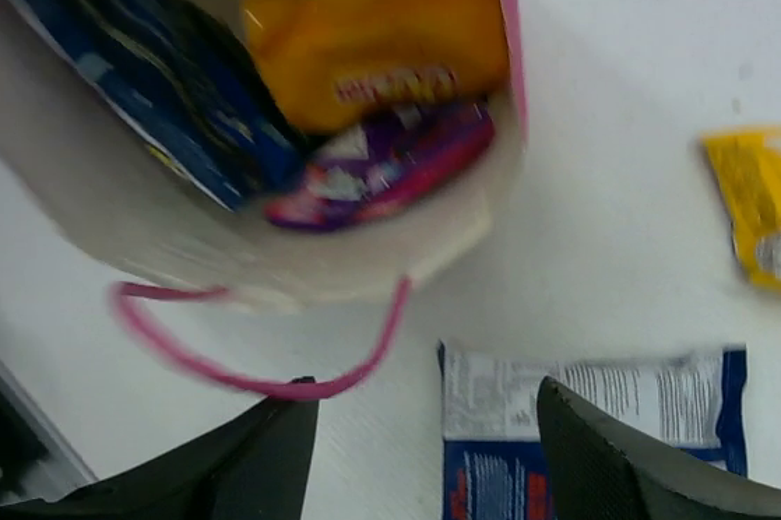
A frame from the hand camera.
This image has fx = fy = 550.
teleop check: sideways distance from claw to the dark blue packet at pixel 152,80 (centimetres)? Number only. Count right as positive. -13.0
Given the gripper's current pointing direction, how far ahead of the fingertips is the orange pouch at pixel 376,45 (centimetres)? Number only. 18.7
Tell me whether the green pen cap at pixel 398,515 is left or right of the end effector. green pen cap not found
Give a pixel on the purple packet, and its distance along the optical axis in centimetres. 383,164, 29.8 cm
